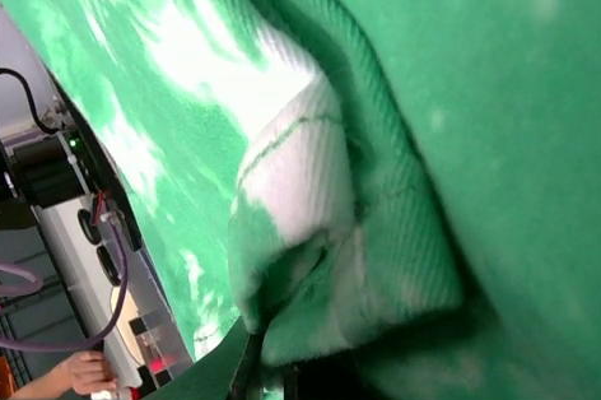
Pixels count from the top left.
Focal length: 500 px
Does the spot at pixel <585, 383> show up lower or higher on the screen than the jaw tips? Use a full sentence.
The spot at pixel <585, 383> is lower in the image.
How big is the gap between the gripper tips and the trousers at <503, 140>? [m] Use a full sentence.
The Euclidean distance from the gripper fingertips to the trousers at <503, 140> is 0.102 m.
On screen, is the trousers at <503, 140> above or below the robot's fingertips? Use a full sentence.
The trousers at <503, 140> appears above the robot's fingertips in the image.
